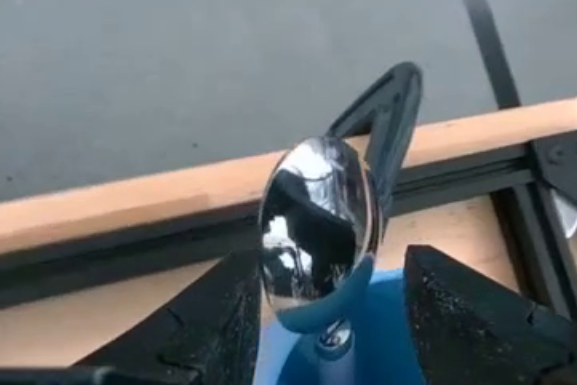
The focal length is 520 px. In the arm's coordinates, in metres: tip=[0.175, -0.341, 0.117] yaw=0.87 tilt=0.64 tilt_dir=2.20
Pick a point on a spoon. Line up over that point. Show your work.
Spoon: pixel (318, 224)
Going straight down, the gripper lands at: (339, 260)
Offset right in the image ~ -0.007 m
Offset up in the image ~ 0.006 m
Image right, in the arm's axes = (cos(yaw), sin(yaw)) = (cos(0.87), sin(0.87)) = (0.645, 0.764)
Image up, in the arm's axes = (-sin(yaw), cos(yaw)) = (-0.764, 0.645)
Move = offset right * image right + offset up * image up = -0.007 * (0.645, 0.764) + 0.006 * (-0.764, 0.645) = (-0.009, -0.001) m
Goal = tip + move = (0.175, -0.341) + (-0.009, -0.001) = (0.166, -0.342) m
Length of the move = sqrt((-0.009)**2 + (-0.001)**2) = 0.009 m
Lined up before moving (within 0.02 m)? 0.009 < 0.02, so yes
